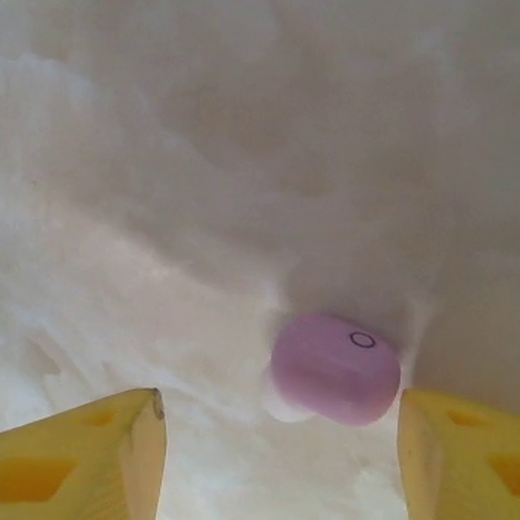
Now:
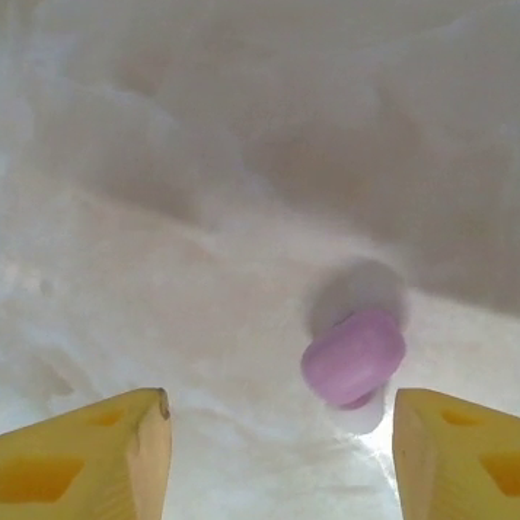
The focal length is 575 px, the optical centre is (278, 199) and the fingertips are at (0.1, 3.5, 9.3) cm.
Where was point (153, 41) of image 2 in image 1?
[57, 1]
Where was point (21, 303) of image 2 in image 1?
[4, 285]
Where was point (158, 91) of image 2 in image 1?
[71, 54]
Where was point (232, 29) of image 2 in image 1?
out of view
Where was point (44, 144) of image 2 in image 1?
out of view
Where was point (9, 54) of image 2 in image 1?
out of view
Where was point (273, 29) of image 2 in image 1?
out of view
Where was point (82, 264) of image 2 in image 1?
[44, 244]
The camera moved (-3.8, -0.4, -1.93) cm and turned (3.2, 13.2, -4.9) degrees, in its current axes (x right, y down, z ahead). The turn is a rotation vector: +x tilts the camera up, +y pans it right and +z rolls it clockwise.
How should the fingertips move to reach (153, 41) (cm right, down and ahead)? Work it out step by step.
Match in image 1: (57, 1)
Lens distortion: small
With the camera's turn undone = (57, 1) rotated by (-3.2, -13.2, 4.9) degrees = (-87, -11)
Shift in x = -87 - 153 = -240 px
Pixels from centre = -87 - 278 = -365 px
Depth = (focal length * move right - pixels from centre * move ahead) / shift = (575 * (-3.8) - (-365) * (-1.93)) / (-240) = (-2185 - 704.45) / (-240) = -2889.45 / (-240) = 12.0 cm
Right of the camera = (x - centre x) * depth / focal length = (153 - 278) * 12.0 / 575 = -2.6 cm
Down from the camera = (y - centre y) * depth / focal length = (41 - 199) * 12.0 / 575 = -3.3 cm
Offset = (right, down, depth) - fingertips = (-2.6, -3.3, 12.0) - (0.1, 3.5, 9.3) = (-2.7, -6.8, 2.7) cm
Between the fingers? no
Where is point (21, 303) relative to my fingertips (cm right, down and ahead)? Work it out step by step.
Match in image 1: (4, 285)
Lens distortion: small
With the camera's turn undone = (4, 285) rotated by (-3.2, -13.2, 4.9) degrees = (-196, 300)
Shift in x = -196 - 21 = -217 px
Pixels from centre = -196 - 278 = -474 px
Depth = (focal length * move right - pixels from centre * move ahead) / shift = (575 * (-3.8) - (-474) * (-1.93)) / (-217) = (-2185 - 914.82) / (-217) = -3099.82 / (-217) = 14.3 cm
Right of the camera = (x - centre x) * depth / focal length = (21 - 278) * 14.3 / 575 = -6.4 cm
Down from the camera = (y - centre y) * depth / focal length = (303 - 199) * 14.3 / 575 = 2.6 cm
Offset = (right, down, depth) - fingertips = (-6.4, 2.6, 14.3) - (0.1, 3.5, 9.3) = (-6.5, -0.9, 5.0) cm
Between the fingers? no
